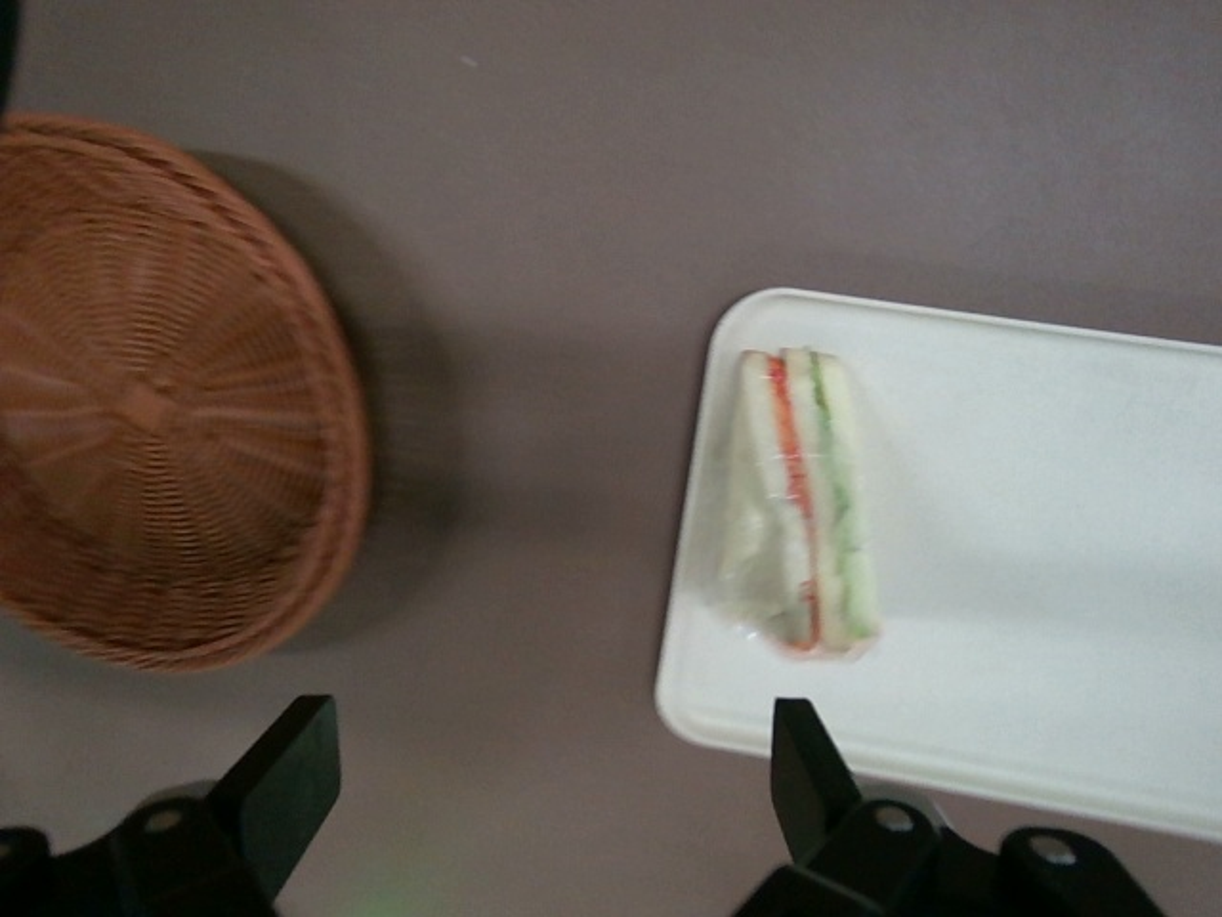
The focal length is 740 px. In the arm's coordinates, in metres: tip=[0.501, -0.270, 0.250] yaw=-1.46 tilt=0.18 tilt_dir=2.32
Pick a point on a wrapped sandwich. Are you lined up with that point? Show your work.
Wrapped sandwich: at (800, 507)
Where the gripper would land: (657, 441)
Gap right in the image: about 0.070 m
Gap up in the image: about -0.013 m
Image right, in the arm's axes = (cos(yaw), sin(yaw)) = (cos(-1.46), sin(-1.46)) = (0.111, -0.994)
Image up, in the arm's axes = (-sin(yaw), cos(yaw)) = (0.994, 0.111)
Move = gap right * image right + gap up * image up = 0.070 * (0.111, -0.994) + (-0.013) * (0.994, 0.111) = (-0.005, -0.071) m
Target = tip + move = (0.501, -0.270) + (-0.005, -0.071) = (0.496, -0.341) m
Length of the move = sqrt((-0.005)^2 + (-0.071)^2) = 0.071 m
Lined up (within 0.02 m)? 0.071 >= 0.02, so no
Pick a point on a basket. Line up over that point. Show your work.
Basket: at (163, 394)
Where the gripper would land: (657, 441)
Gap right in the image: about -0.275 m
Gap up in the image: about 0.027 m
Image right, in the arm's axes = (cos(yaw), sin(yaw)) = (cos(-1.46), sin(-1.46)) = (0.111, -0.994)
Image up, in the arm's axes = (-sin(yaw), cos(yaw)) = (0.994, 0.111)
Move = gap right * image right + gap up * image up = -0.275 * (0.111, -0.994) + 0.027 * (0.994, 0.111) = (-0.004, 0.276) m
Target = tip + move = (0.501, -0.270) + (-0.004, 0.276) = (0.497, 0.006) m
Length of the move = sqrt((-0.004)^2 + 0.276^2) = 0.276 m
Already lined up (within 0.02 m)? 0.276 >= 0.02, so no
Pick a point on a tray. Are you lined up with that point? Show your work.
Tray: at (1072, 574)
Where the gripper would land: (657, 441)
Gap right in the image: about 0.219 m
Gap up in the image: about -0.067 m
Image right, in the arm's axes = (cos(yaw), sin(yaw)) = (cos(-1.46), sin(-1.46)) = (0.111, -0.994)
Image up, in the arm's axes = (-sin(yaw), cos(yaw)) = (0.994, 0.111)
Move = gap right * image right + gap up * image up = 0.219 * (0.111, -0.994) + (-0.067) * (0.994, 0.111) = (-0.042, -0.225) m
Target = tip + move = (0.501, -0.270) + (-0.042, -0.225) = (0.459, -0.495) m
Length of the move = sqrt((-0.042)^2 + (-0.225)^2) = 0.229 m
Lined up (within 0.02 m)? 0.229 >= 0.02, so no
